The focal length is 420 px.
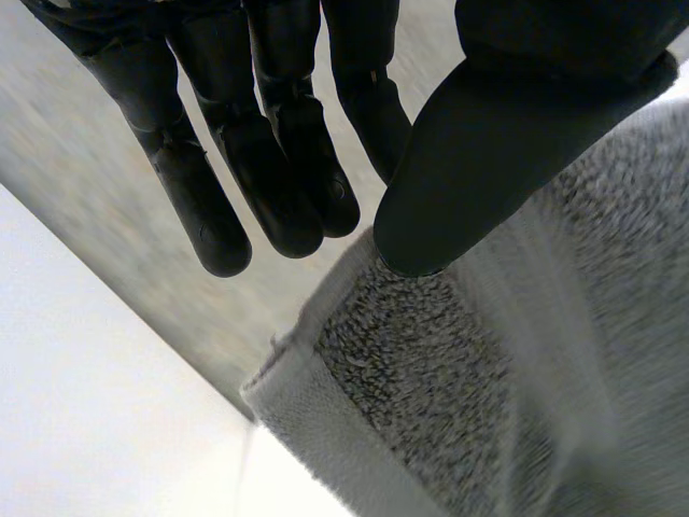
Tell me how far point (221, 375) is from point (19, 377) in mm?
318

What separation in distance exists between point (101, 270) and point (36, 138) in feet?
0.673

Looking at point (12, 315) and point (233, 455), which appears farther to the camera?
point (233, 455)

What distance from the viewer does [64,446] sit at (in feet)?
1.323

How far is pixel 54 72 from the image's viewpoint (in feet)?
1.867

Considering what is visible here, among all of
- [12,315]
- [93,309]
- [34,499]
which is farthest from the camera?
[93,309]

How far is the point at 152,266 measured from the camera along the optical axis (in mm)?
654

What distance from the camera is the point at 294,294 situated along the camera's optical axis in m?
0.689

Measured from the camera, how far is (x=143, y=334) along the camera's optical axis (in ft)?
2.069

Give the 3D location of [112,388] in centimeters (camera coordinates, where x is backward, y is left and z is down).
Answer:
(-50.5, 28.0, 15.2)

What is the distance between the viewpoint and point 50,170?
60.3 centimetres

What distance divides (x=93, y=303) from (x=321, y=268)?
0.332 m

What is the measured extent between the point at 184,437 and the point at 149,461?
2.96 inches

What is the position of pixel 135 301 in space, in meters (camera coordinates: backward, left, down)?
(-0.662, 0.331, 0.061)

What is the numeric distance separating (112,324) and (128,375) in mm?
87

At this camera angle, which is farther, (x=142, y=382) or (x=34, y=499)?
(x=142, y=382)

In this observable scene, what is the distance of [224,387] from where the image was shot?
0.705 m

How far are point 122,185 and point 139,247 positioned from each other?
94 millimetres

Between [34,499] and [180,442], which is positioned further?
[180,442]

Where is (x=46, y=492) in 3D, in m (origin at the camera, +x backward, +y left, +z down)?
(-0.361, 0.257, 0.198)

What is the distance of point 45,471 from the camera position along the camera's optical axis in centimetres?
37.3

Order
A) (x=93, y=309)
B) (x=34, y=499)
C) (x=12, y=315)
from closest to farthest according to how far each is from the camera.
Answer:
(x=34, y=499) < (x=12, y=315) < (x=93, y=309)

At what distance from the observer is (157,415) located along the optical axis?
535mm
